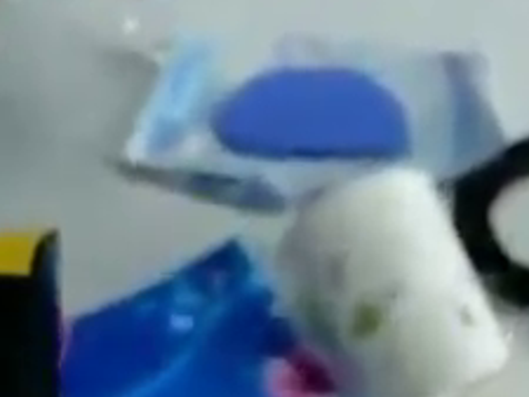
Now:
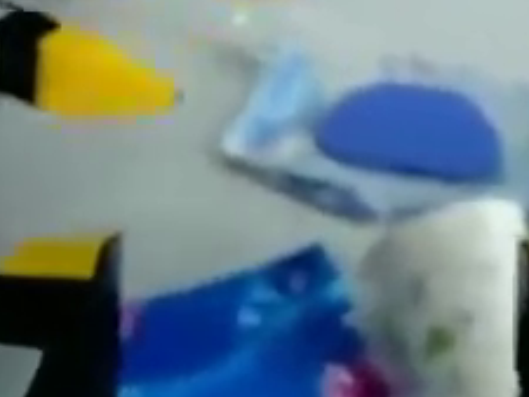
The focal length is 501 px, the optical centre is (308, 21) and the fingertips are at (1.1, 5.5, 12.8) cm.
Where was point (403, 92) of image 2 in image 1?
[299, 76]
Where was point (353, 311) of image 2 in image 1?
[277, 301]
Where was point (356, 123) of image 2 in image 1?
[255, 112]
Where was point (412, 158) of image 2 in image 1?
[316, 140]
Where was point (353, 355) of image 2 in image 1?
[288, 347]
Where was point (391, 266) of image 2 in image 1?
[306, 252]
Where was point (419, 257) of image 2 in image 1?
[333, 238]
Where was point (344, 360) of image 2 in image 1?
[280, 352]
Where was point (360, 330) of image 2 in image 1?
[288, 320]
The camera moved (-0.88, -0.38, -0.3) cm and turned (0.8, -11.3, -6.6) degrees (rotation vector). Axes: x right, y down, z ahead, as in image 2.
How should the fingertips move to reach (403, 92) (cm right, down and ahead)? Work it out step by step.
In image 1: (299, 76)
Lens distortion: too large to triangulate
Depth ~ 31.7 cm
Right of the camera = (x - centre x) * depth / focal length = (403 - 308) * 31.7 / 501 = 6.0 cm
Down from the camera = (y - centre y) * depth / focal length = (92 - 21) * 31.7 / 501 = 4.5 cm
Offset = (right, down, depth) - fingertips = (6.0, 4.5, 31.7) - (1.1, 5.5, 12.8) = (4.9, -1.0, 18.9) cm
Between the fingers? no
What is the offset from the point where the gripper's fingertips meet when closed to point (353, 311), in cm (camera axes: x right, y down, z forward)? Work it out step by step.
In image 1: (277, 301)
Lens distortion: too large to triangulate
Depth ~ 17.2 cm
Right of the camera ~ 1.8 cm
Down from the camera ~ 11.4 cm
Offset = (right, down, depth) - fingertips = (1.8, 11.4, 17.2) - (1.1, 5.5, 12.8) = (0.7, 5.9, 4.4) cm
Between the fingers? no
